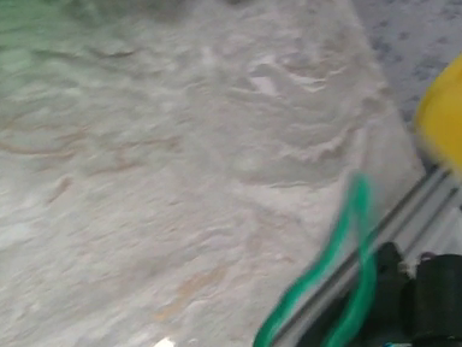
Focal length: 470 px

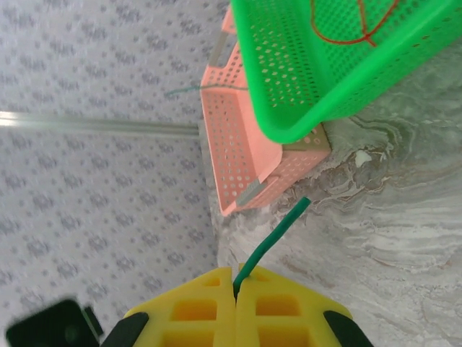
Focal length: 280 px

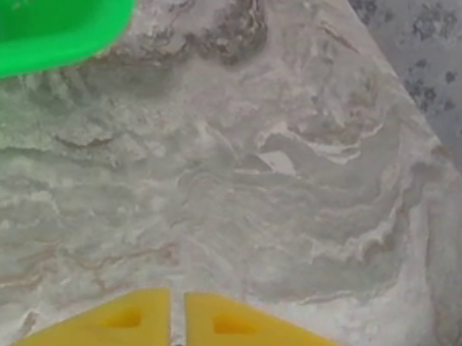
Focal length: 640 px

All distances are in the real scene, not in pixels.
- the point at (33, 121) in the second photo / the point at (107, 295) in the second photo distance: 515 mm
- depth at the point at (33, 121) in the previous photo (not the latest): 777 mm
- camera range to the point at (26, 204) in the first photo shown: 310 mm
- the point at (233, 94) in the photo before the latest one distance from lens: 613 mm
